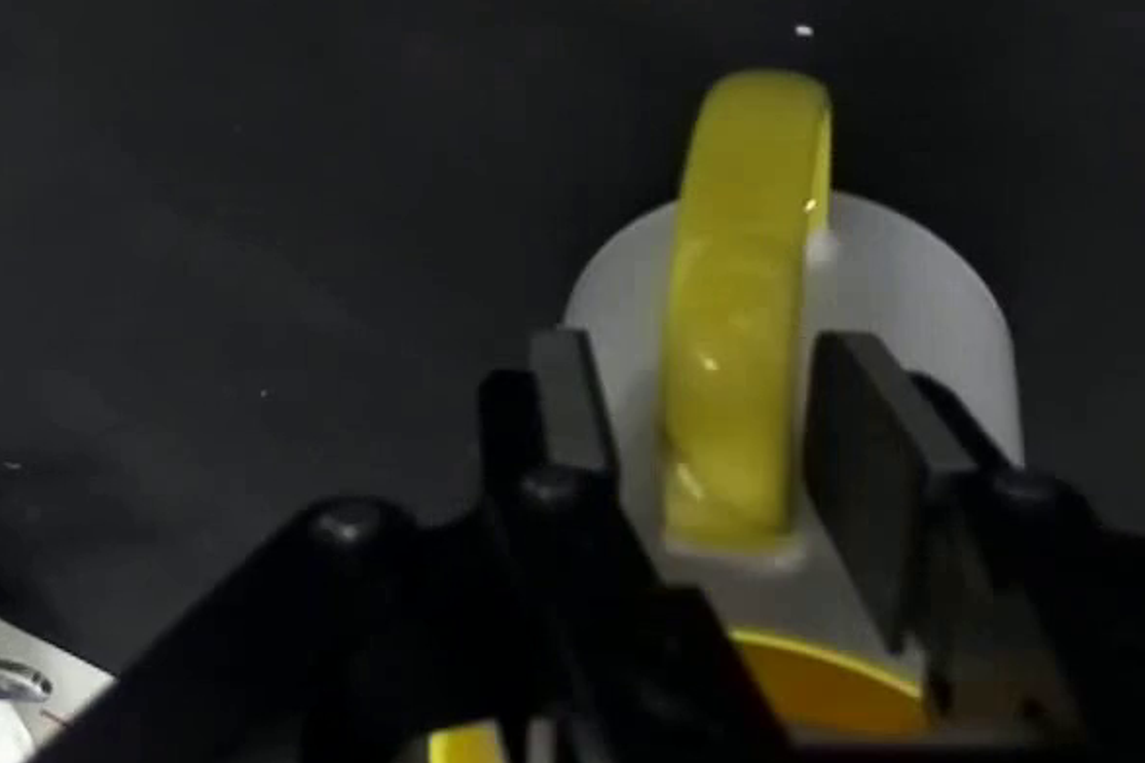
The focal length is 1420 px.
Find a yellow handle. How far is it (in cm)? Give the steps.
Position in the image: (719, 263)
Edges: (666, 301), (801, 316)
Size in the image = √((801 − 666)² + (316 − 301)²) = 136 px
Actual size ≈ 1.6 cm
Depth = focal length × actual size / size in the image = 1420 × 1.6 / 136 = 16.7 cm
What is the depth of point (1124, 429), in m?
0.253
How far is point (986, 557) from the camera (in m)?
0.116
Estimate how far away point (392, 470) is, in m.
0.313
